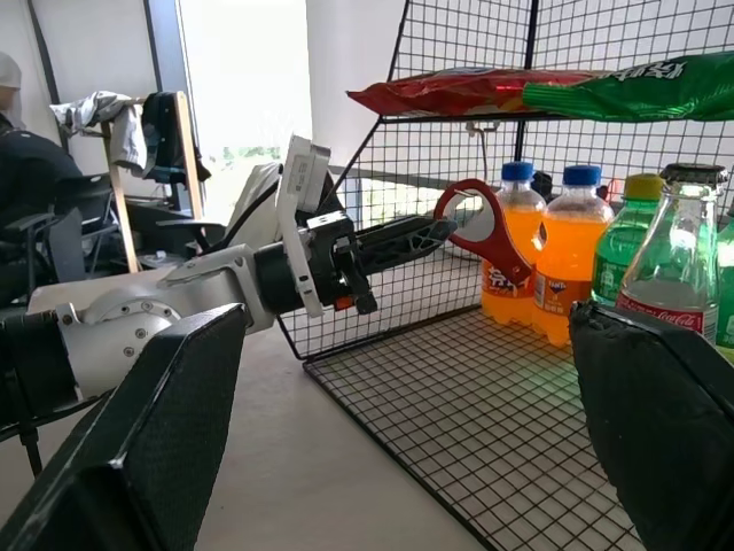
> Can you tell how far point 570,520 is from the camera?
about 23.8 cm
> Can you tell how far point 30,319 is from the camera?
about 24.6 cm
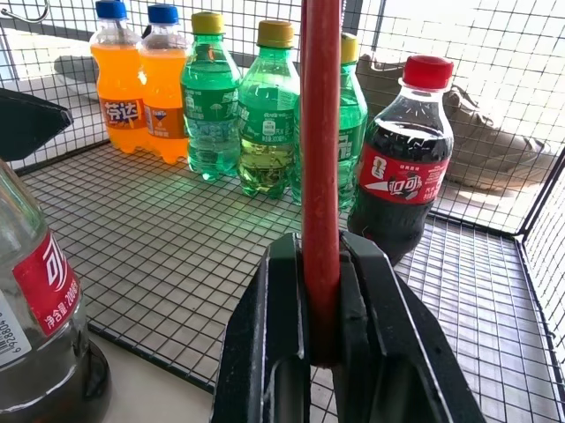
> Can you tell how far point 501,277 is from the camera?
about 28.4 cm
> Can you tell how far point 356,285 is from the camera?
about 6.7 cm
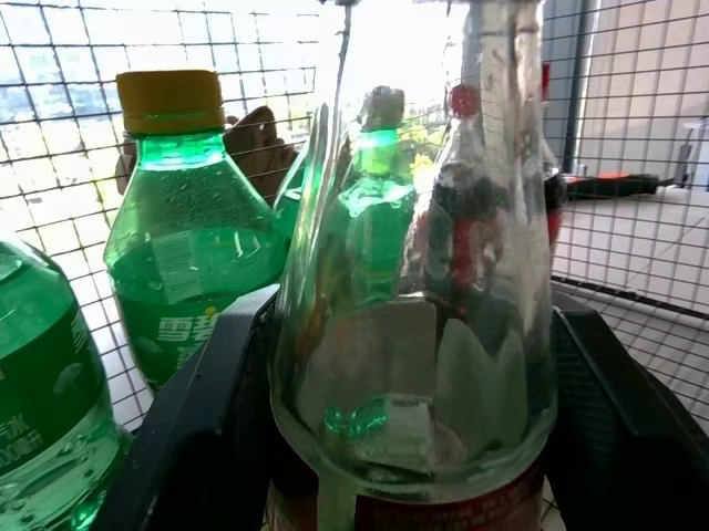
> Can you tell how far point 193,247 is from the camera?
about 13.1 cm
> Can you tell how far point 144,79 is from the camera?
about 12.2 cm
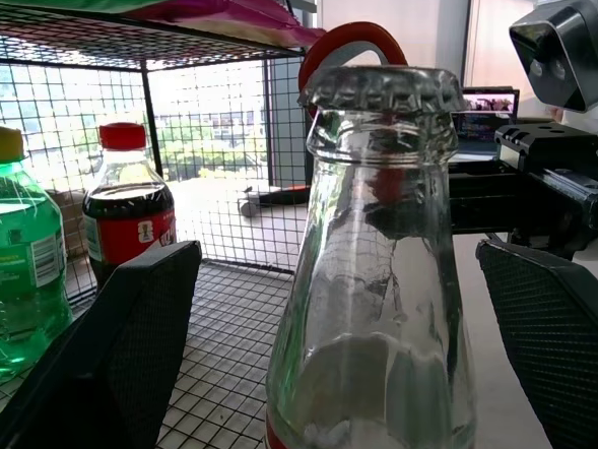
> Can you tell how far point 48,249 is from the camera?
about 24.3 cm
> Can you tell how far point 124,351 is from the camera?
about 6.1 cm
